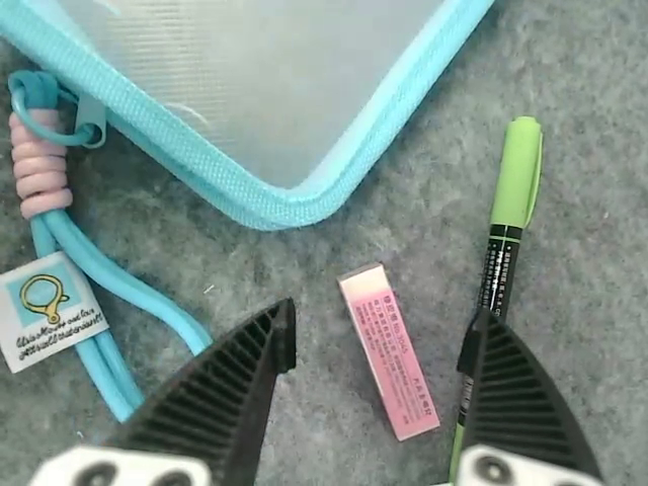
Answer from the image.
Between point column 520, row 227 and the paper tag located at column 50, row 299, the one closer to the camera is the paper tag located at column 50, row 299.
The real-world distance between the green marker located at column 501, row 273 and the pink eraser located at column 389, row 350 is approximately 0.053 meters.
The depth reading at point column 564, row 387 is 0.181 meters.
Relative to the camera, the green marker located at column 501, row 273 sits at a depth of 0.173 meters.
